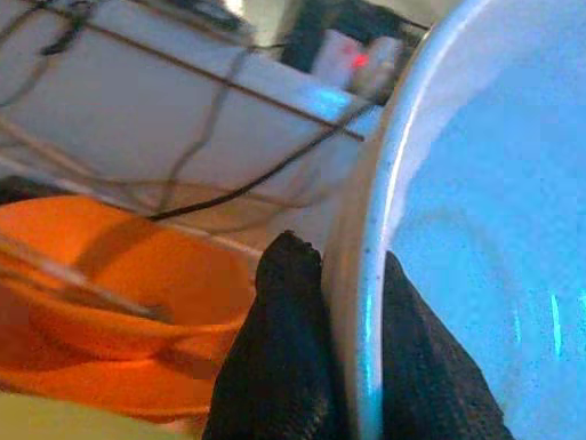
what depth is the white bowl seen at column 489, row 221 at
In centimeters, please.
14.7
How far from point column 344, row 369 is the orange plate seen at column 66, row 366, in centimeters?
27.3
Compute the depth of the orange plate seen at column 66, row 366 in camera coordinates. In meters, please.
0.278
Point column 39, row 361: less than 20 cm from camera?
no
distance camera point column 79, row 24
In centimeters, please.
46.9
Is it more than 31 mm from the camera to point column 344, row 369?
yes
